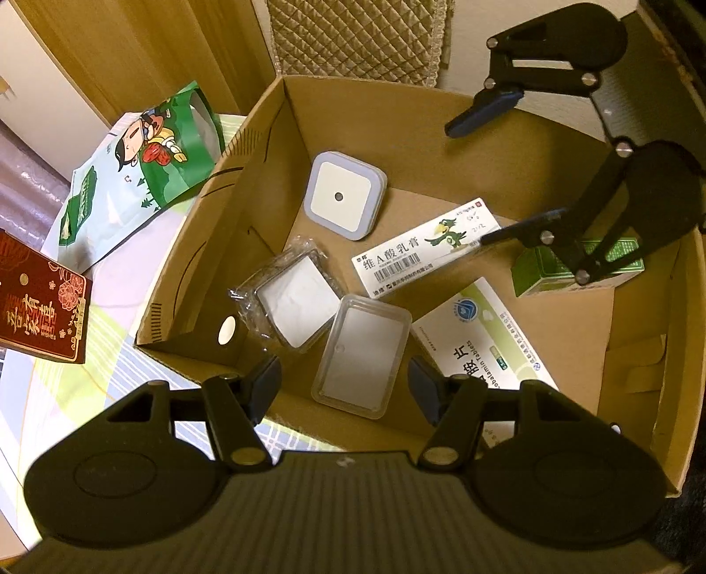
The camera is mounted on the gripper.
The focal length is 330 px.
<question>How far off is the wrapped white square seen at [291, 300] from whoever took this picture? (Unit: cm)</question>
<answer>Its depth is about 24.5 centimetres.</answer>
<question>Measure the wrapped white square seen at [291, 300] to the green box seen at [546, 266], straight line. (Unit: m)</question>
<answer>I'd say 0.192 metres.</answer>
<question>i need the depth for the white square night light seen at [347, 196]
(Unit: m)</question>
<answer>About 0.263 metres from the camera.</answer>
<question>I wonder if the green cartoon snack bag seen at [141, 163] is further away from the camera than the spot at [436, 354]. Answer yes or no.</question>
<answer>Yes</answer>
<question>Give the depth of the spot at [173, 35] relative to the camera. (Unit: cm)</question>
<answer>45.4 centimetres, roughly.</answer>
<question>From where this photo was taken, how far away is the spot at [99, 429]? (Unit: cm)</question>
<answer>It's about 5.5 centimetres away.</answer>
